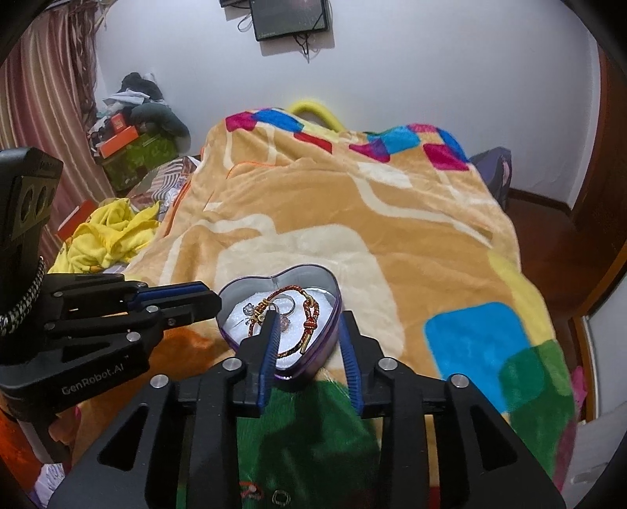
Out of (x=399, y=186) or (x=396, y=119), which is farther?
(x=396, y=119)

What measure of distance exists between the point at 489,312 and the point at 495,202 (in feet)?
1.279

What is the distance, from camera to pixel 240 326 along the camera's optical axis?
0.173 m

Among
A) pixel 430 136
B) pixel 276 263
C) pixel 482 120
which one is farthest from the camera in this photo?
pixel 482 120

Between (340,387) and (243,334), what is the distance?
77mm

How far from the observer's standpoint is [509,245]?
337mm

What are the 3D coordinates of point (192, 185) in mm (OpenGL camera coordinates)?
(-289, 189, -549)

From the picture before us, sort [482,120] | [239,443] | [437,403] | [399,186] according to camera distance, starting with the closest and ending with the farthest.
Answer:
1. [437,403]
2. [239,443]
3. [399,186]
4. [482,120]

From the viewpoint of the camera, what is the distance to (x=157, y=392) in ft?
0.182

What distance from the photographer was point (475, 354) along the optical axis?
0.144m

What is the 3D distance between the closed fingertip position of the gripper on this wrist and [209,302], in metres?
0.063

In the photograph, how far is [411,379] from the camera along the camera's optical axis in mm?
69

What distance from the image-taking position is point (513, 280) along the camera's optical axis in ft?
0.600

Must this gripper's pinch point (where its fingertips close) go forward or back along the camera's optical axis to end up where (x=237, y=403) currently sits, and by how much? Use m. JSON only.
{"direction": "back", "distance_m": 0.069}

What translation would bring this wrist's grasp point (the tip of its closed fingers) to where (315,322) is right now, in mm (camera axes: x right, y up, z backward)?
(6, -8, -38)

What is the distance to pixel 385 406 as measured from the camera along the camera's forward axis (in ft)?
0.210

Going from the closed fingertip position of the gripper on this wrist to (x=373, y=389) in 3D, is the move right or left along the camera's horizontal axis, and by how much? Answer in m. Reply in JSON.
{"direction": "right", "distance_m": 0.021}

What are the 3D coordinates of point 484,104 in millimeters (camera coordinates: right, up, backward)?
(1019, 887, -879)

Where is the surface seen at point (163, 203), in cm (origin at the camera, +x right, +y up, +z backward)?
(-44.1, 17.5, -64.2)

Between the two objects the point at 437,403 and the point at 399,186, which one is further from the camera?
the point at 399,186

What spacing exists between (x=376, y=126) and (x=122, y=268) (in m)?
1.391

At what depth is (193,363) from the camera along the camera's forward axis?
17.4 cm

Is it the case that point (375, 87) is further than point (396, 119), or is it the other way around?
point (396, 119)

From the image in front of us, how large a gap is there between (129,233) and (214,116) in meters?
1.286

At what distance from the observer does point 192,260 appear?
263 mm

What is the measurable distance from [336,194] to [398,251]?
11.0 centimetres

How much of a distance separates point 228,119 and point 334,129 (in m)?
0.859
